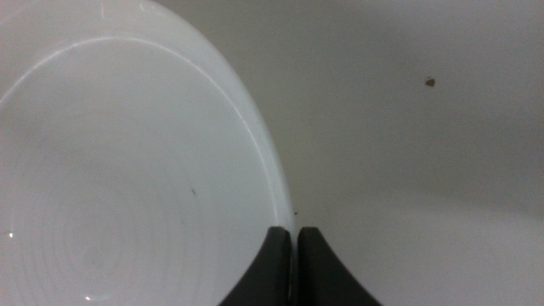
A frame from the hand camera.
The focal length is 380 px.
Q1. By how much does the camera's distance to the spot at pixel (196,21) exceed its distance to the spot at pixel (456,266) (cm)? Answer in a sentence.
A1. The gap is 3.1 cm.

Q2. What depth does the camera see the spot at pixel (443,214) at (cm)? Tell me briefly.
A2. About 14.1 cm.

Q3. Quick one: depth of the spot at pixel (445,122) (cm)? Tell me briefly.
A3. Looks like 14.2 cm.

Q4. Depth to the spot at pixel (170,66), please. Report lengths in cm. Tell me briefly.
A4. Approximately 15.4 cm.

